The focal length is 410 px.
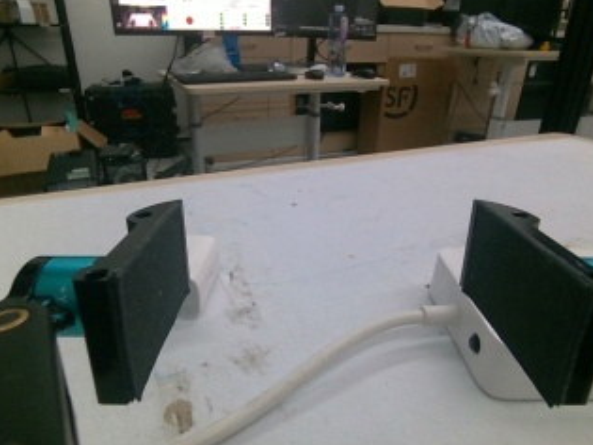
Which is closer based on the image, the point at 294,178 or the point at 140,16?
the point at 294,178

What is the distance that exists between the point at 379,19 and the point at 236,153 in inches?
56.68

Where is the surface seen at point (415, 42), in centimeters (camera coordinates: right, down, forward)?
(79.3, -120.6, 274.0)

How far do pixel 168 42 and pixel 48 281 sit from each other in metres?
3.052

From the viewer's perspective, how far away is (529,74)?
3.113 m

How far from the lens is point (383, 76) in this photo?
8.286ft

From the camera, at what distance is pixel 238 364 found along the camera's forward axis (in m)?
0.197

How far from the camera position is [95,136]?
2.352 metres

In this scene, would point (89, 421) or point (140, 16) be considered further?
point (140, 16)

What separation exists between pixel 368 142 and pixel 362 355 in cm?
268.6

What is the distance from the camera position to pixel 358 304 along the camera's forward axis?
243mm

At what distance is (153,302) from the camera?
0.085 meters

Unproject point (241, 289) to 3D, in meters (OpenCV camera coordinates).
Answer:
(-0.034, 0.042, 0.255)

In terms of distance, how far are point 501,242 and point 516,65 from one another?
2425 millimetres

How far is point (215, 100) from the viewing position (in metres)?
2.280

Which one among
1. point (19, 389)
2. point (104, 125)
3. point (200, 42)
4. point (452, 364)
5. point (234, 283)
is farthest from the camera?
point (104, 125)

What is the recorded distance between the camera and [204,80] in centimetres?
142.8

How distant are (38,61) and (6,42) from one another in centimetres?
19.2

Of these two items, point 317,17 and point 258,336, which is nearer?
point 258,336

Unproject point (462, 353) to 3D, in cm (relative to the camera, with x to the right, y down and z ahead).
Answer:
(8.1, 6.4, 20.1)

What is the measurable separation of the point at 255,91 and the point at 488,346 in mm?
1365

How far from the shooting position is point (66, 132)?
212.1 cm

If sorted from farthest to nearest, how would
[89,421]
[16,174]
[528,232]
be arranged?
[16,174] → [89,421] → [528,232]
